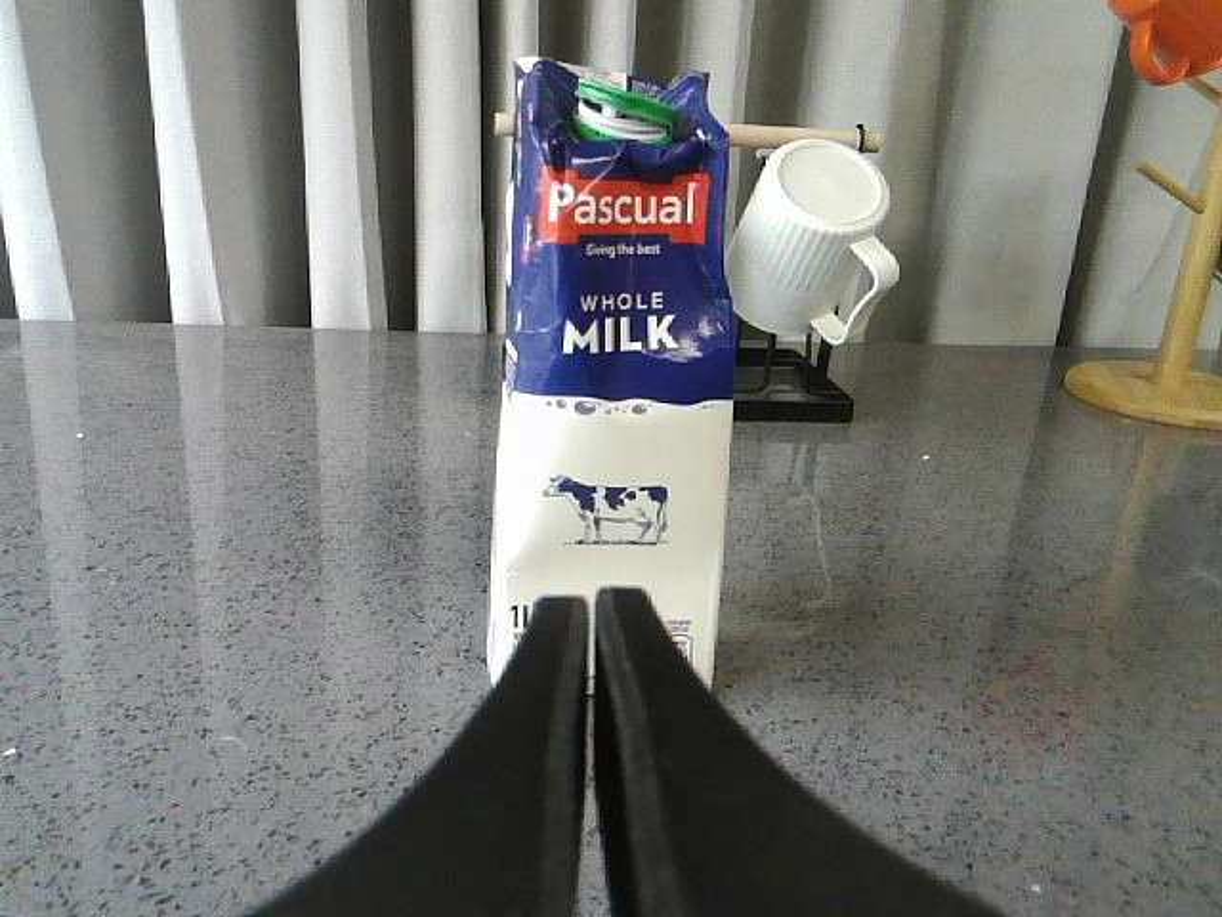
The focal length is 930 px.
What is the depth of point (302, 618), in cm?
35.2
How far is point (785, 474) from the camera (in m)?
0.515
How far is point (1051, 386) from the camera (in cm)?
70.8
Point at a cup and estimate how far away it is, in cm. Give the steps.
Pixel: (821, 199)
Endpoints: (784, 335), (859, 153)
Span in the image = √((859 - 784)² + (335 - 153)²) = 197 px
Real span ≈ 11.7 cm
Distance = focal length × real span / span in the image = 930 × 11.7 / 197 = 55.2 cm
